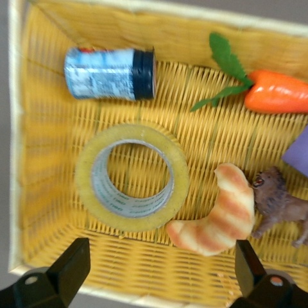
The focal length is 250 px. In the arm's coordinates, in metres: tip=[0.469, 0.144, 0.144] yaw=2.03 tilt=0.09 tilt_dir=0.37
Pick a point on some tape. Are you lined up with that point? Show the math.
Tape: at (133, 177)
Going straight down, the gripper lands at: (170, 196)
Error right in the image ≈ -0.047 m
Error up in the image ≈ 0.004 m
Image right, in the arm's axes = (cos(yaw), sin(yaw)) = (cos(2.03), sin(2.03)) = (-0.443, 0.896)
Image up, in the arm's axes = (-sin(yaw), cos(yaw)) = (-0.896, -0.443)
Move = error right × image right + error up × image up = -0.047 × (-0.443, 0.896) + 0.004 × (-0.896, -0.443) = (0.017, -0.044) m
Target = tip + move = (0.469, 0.144) + (0.017, -0.044) = (0.486, 0.100) m
Distance to move = √(0.017² + (-0.044)²) = 0.047 m
Lined up (within 0.02 m)? 0.047 ≥ 0.02, so no
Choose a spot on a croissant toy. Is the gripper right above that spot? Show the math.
Croissant toy: at (222, 215)
Going straight down, the gripper lands at: (170, 196)
Error right in the image ≈ 0.056 m
Error up in the image ≈ -0.030 m
Image right, in the arm's axes = (cos(yaw), sin(yaw)) = (cos(2.03), sin(2.03)) = (-0.443, 0.896)
Image up, in the arm's axes = (-sin(yaw), cos(yaw)) = (-0.896, -0.443)
Move = error right × image right + error up × image up = 0.056 × (-0.443, 0.896) + (-0.030) × (-0.896, -0.443) = (0.002, 0.063) m
Target = tip + move = (0.469, 0.144) + (0.002, 0.063) = (0.471, 0.207) m
Distance to move = √(0.002² + 0.063²) = 0.063 m
Lined up (within 0.02 m)? 0.063 ≥ 0.02, so no
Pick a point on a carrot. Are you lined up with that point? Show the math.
Carrot: at (302, 96)
Going straight down, the gripper lands at: (170, 196)
Error right in the image ≈ 0.128 m
Error up in the image ≈ 0.097 m
Image right, in the arm's axes = (cos(yaw), sin(yaw)) = (cos(2.03), sin(2.03)) = (-0.443, 0.896)
Image up, in the arm's axes = (-sin(yaw), cos(yaw)) = (-0.896, -0.443)
Move = error right × image right + error up × image up = 0.128 × (-0.443, 0.896) + 0.097 × (-0.896, -0.443) = (-0.144, 0.072) m
Target = tip + move = (0.469, 0.144) + (-0.144, 0.072) = (0.325, 0.216) m
Distance to move = √((-0.144)² + 0.072²) = 0.161 m
Lined up (within 0.02 m)? 0.161 ≥ 0.02, so no
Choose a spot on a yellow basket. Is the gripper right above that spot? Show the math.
Yellow basket: at (14, 159)
Going straight down, the gripper lands at: (170, 196)
Error right in the image ≈ -0.146 m
Error up in the image ≈ 0.041 m
Image right, in the arm's axes = (cos(yaw), sin(yaw)) = (cos(2.03), sin(2.03)) = (-0.443, 0.896)
Image up, in the arm's axes = (-sin(yaw), cos(yaw)) = (-0.896, -0.443)
Move = error right × image right + error up × image up = -0.146 × (-0.443, 0.896) + 0.041 × (-0.896, -0.443) = (0.028, -0.149) m
Target = tip + move = (0.469, 0.144) + (0.028, -0.149) = (0.497, -0.005) m
Distance to move = √(0.028² + (-0.149)²) = 0.152 m
Lined up (within 0.02 m)? 0.152 ≥ 0.02, so no
